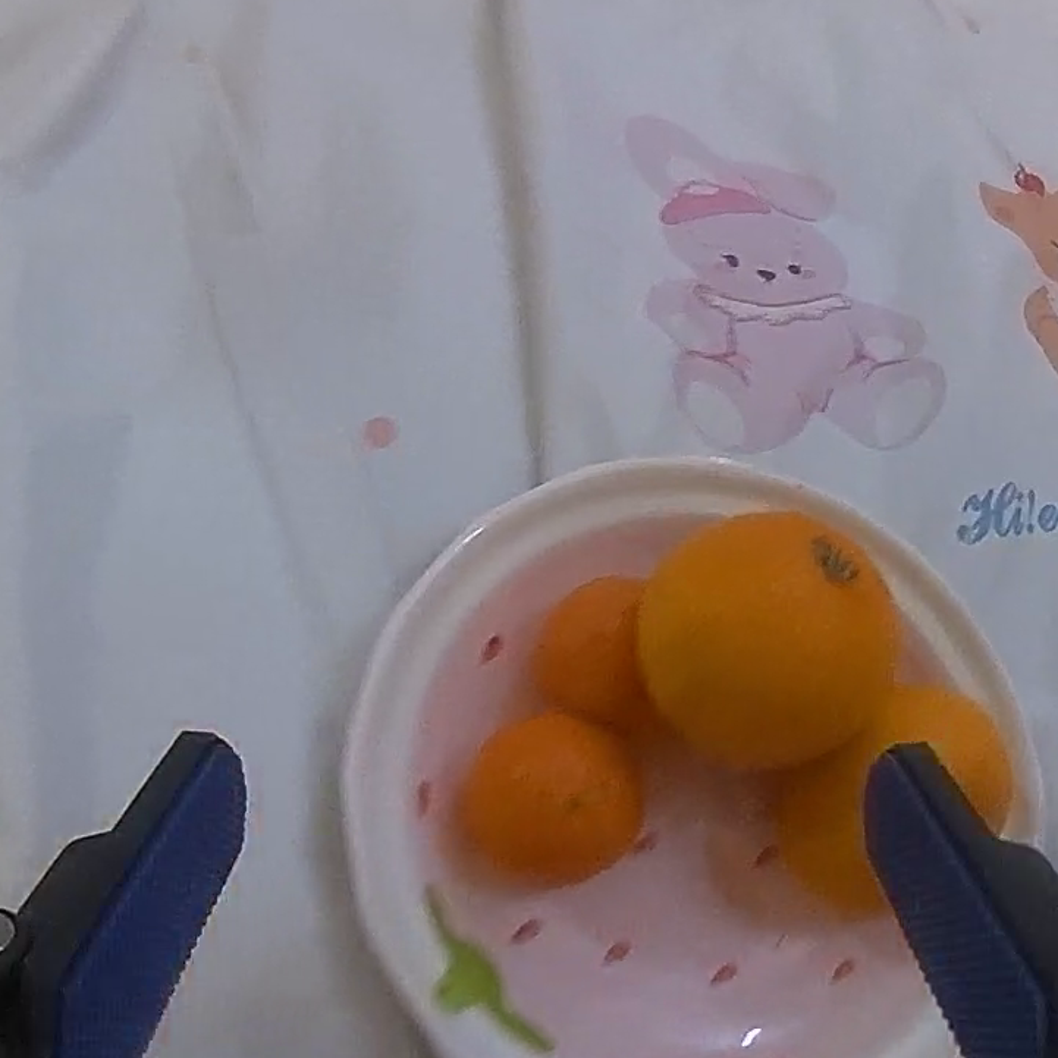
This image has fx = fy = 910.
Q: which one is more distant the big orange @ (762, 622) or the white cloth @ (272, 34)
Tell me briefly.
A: I'd go with the white cloth.
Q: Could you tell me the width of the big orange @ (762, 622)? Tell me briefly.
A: It's about 2.3 in across.
